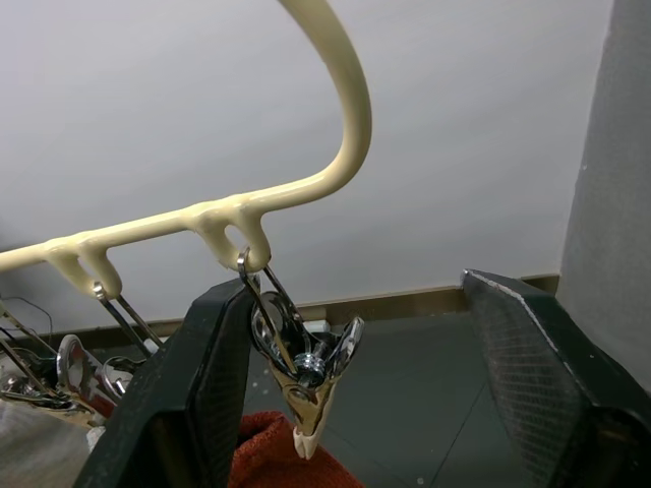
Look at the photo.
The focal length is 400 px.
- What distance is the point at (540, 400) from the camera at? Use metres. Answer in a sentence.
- The point at (540, 400) appears at a camera distance of 0.069 m.
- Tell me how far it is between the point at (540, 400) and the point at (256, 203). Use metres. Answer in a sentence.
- The real-world distance between the point at (540, 400) and the point at (256, 203) is approximately 0.069 m.
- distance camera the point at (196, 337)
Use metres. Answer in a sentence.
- The distance between the camera and the point at (196, 337) comes out to 0.072 m.
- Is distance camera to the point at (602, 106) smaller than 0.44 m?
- Nope
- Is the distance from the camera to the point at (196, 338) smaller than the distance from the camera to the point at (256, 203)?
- Yep
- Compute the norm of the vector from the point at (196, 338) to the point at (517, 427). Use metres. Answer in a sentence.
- A string stretched from the point at (196, 338) to the point at (517, 427) would measure 0.064 m.
